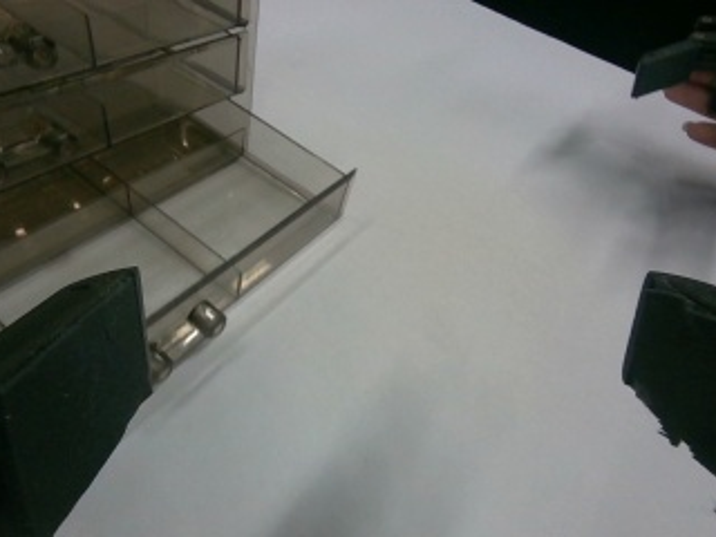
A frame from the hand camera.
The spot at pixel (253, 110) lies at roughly 30.5 cm from the camera.
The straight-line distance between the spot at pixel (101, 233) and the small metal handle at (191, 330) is 7.3 cm.
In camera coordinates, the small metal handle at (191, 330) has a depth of 17.3 cm.
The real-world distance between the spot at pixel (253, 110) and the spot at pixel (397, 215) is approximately 11.8 cm.
